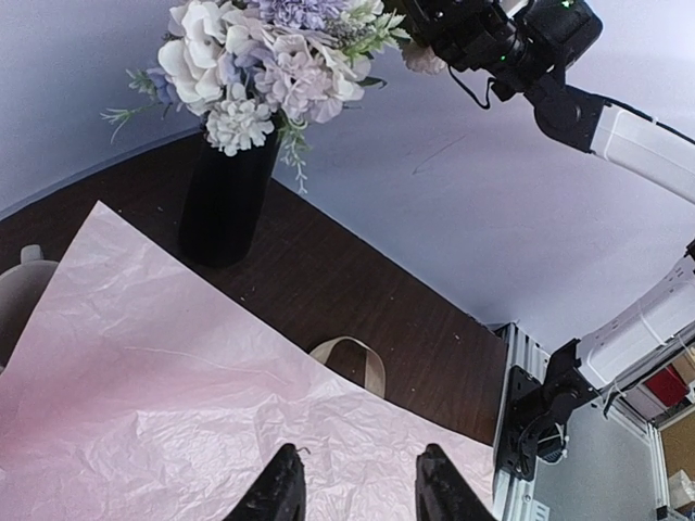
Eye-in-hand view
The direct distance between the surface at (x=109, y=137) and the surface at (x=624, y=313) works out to 781 mm.
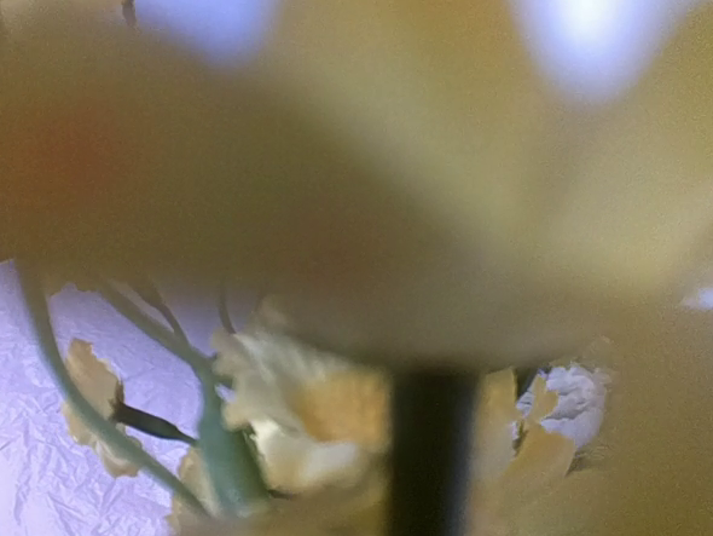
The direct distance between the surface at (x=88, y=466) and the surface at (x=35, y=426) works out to 78 mm.
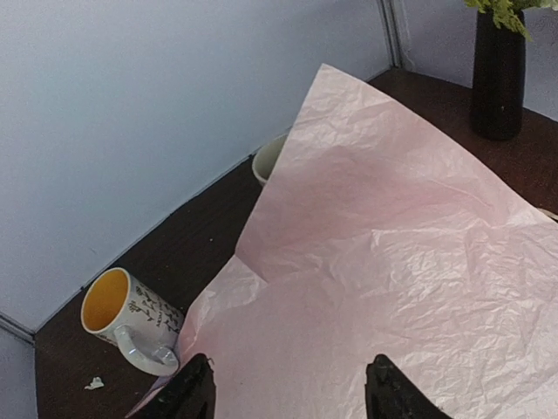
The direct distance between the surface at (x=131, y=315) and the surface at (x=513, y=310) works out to 409 mm.
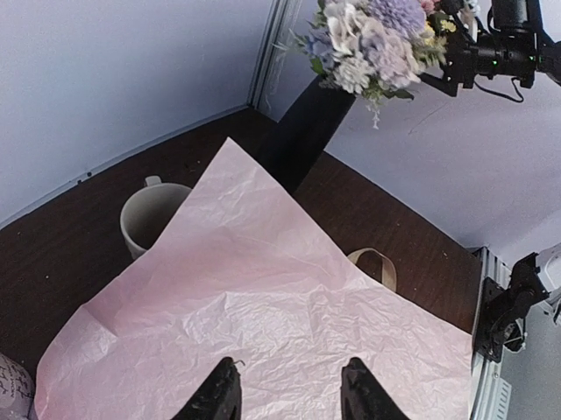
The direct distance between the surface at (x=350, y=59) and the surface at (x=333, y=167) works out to 427 mm.
